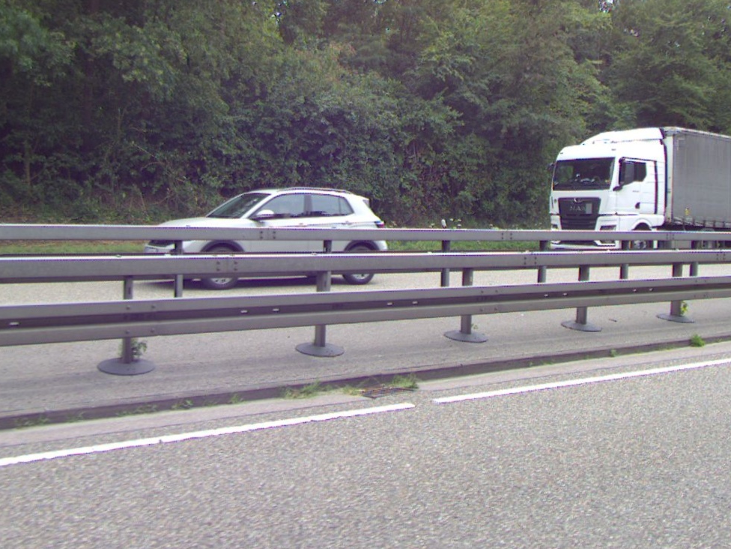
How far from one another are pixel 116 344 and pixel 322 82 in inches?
932

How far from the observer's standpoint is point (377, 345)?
7.77m

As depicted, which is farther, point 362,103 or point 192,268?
point 362,103

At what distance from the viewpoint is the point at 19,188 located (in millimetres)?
22161

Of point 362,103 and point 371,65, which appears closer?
point 362,103

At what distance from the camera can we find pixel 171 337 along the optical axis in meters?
7.41

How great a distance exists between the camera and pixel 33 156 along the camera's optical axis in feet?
77.1

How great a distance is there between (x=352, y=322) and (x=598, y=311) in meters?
3.93

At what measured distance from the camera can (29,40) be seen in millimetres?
18498

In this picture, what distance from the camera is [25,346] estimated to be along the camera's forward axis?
22.0 feet

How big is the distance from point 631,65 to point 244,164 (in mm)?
26391

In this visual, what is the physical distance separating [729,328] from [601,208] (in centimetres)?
1454

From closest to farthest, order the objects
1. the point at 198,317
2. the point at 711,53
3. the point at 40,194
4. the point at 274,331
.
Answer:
the point at 198,317 < the point at 274,331 < the point at 40,194 < the point at 711,53

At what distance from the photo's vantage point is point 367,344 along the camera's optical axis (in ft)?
25.3

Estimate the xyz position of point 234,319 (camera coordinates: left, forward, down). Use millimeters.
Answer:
(1192, 6657, 388)

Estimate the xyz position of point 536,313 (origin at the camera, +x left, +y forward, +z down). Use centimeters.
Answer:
(-225, 1012, 48)

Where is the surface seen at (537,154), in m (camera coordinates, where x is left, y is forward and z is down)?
(-7.81, 34.21, -5.31)

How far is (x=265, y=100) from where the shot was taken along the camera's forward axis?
87.9 feet

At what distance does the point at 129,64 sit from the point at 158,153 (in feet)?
18.5

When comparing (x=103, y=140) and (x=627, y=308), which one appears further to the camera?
(x=103, y=140)

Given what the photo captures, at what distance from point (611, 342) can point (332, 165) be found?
19.9m

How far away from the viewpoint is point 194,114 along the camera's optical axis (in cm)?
2684

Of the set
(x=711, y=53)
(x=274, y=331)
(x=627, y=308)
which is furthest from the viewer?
(x=711, y=53)
